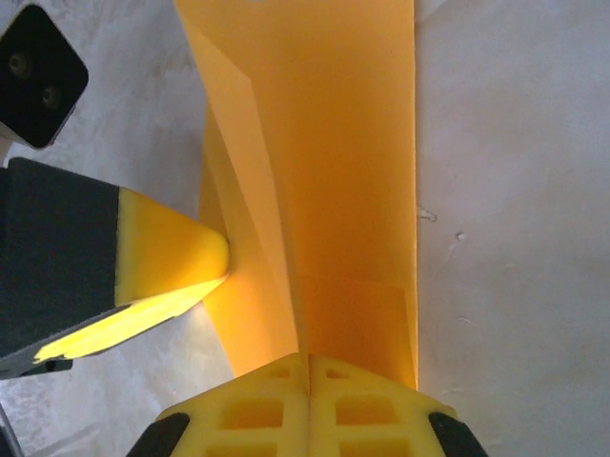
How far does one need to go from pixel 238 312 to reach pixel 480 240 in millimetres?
82

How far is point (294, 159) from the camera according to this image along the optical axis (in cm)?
11.6

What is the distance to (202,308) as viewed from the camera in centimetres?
14.6

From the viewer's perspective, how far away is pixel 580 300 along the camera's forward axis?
0.06 metres

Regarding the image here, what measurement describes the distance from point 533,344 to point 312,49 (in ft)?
0.32

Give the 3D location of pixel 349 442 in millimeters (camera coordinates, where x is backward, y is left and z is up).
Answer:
(-57, -7, -32)

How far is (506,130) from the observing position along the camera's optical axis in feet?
0.25

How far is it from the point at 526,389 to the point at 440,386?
0.02 m

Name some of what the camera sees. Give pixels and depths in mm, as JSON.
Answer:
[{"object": "folded paper", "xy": [343, 189], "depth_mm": 101}]

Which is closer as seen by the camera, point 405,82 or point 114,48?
point 405,82

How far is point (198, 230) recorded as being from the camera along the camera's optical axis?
0.12 meters

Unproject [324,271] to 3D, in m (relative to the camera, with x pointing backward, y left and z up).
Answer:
(-0.103, -0.005, -0.011)

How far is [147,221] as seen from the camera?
11.1 centimetres

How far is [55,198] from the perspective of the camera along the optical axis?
106 millimetres

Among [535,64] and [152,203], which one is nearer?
[535,64]

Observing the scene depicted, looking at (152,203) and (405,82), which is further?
(152,203)

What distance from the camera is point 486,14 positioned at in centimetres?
8.0
